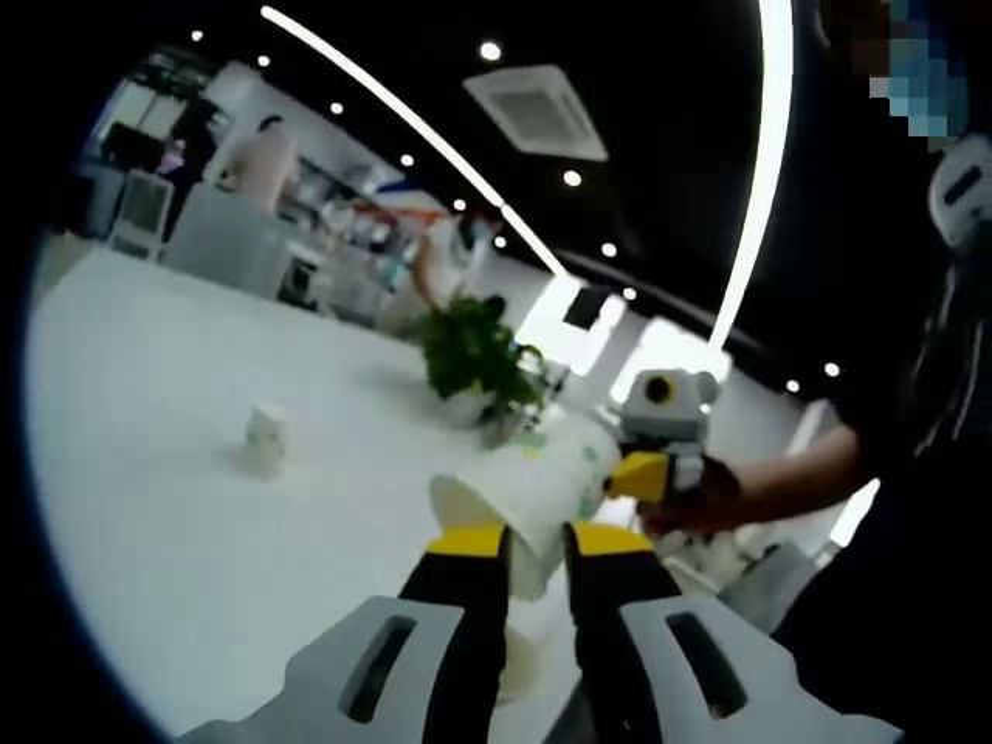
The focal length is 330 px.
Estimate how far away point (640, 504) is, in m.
0.263
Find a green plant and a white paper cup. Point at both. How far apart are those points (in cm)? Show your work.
Green plant: at (470, 349), depth: about 72.6 cm
White paper cup: at (535, 484), depth: about 12.2 cm
Offset in the image plane: about 17.3 cm
Depth offset = 72.6 - 12.2 = 60.4 cm
Distance = sqrt(offset in the image plane^2 + depth offset^2) = sqrt(17.3^2 + 60.4^2) = 62.8 cm
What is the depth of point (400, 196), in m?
4.367
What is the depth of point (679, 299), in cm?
441.8
